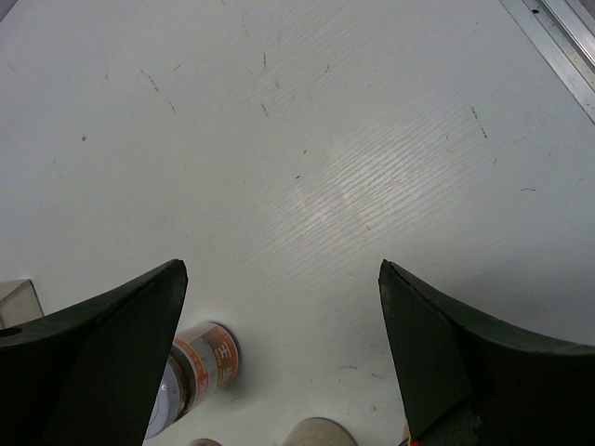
> Measure the sideways offset of the white jar @ [200, 367] from the jaws. In inches, please. Positive means right.
-2.7
> Determine the left-right offset of the metal rail @ [557, 45] from the fingertips. In inches, please. Count right as positive.
7.4
> Report the depth value at the white jar @ [200, 367]. In inches, please.
11.0
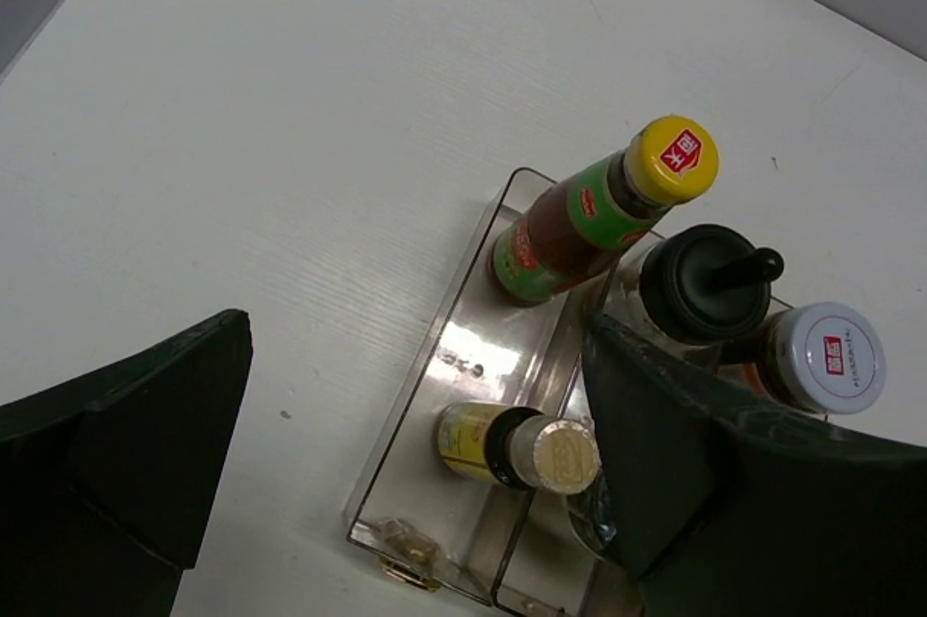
> Measure the sideways offset of the tiny bottle @ [516, 445] from the jaws. In inches, please. Count right as positive.
1.5
> Determine the left-right offset of the sauce bottle @ [584, 212] from the fingertips. In inches, please. Positive means right.
2.8
> Report the depth value at the sauce bottle @ [584, 212]. In inches, please.
10.6
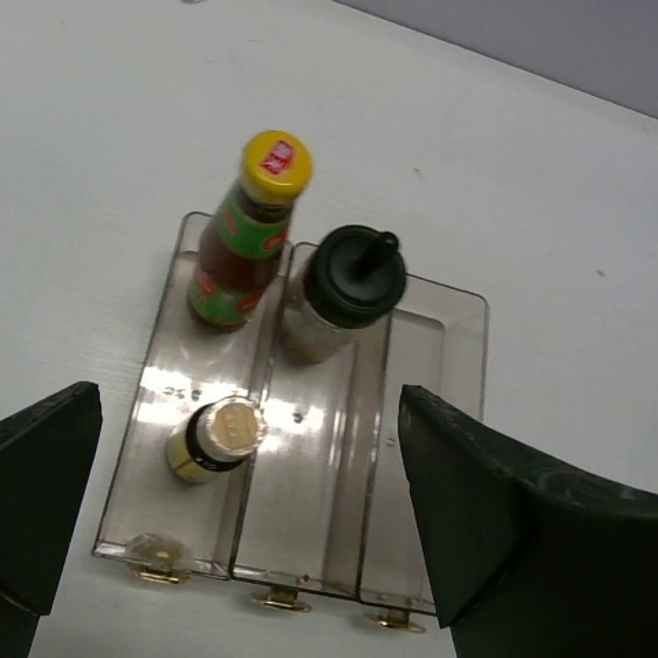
> Measure the sideways offset of the tiny yellow-capped bottle @ [215, 439] from the jaws. In inches, please. Use signs: + is right.
-0.7
> Determine the left-right offset of the black-lidded shaker @ [346, 289] from the fingertips. In inches, please. Count right as positive.
2.0
> Report the depth value at the tiny yellow-capped bottle @ [215, 439]. In inches, please.
9.3
